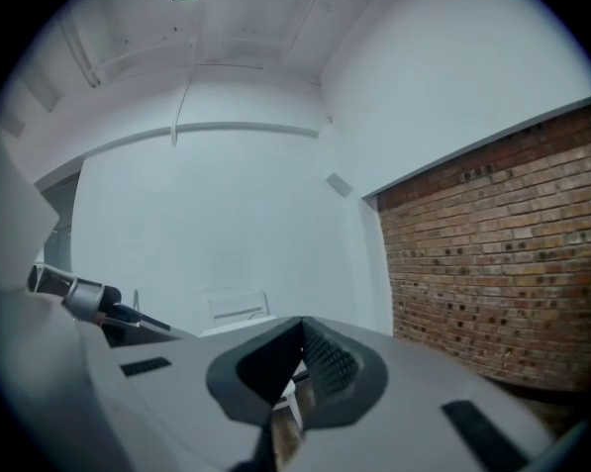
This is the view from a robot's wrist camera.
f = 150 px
Operator: What is the distance between pixel x=367, y=144 and pixel x=351, y=197, measured point to point? Give it in metres.
Robot: Somewhere around 0.437 m.
Operator: Give the 3D distance separating pixel x=253, y=134 and pixel x=386, y=330. Give it in metres.
Robot: Estimated: 2.019 m.
Operator: Which is nearer to us in this shot, pixel x=359, y=130 or pixel x=372, y=117?
Robot: Going with pixel x=372, y=117.
Operator: How far do you reckon pixel x=359, y=130 is from pixel x=372, y=117? Give it in metres.
Robot: It's about 0.152 m.
Operator: Work out whether pixel x=430, y=283 or pixel x=386, y=330 is the more distant one.
Robot: Looks like pixel x=386, y=330.
Operator: Under 0.5 m from the camera, pixel x=367, y=144?
Robot: no
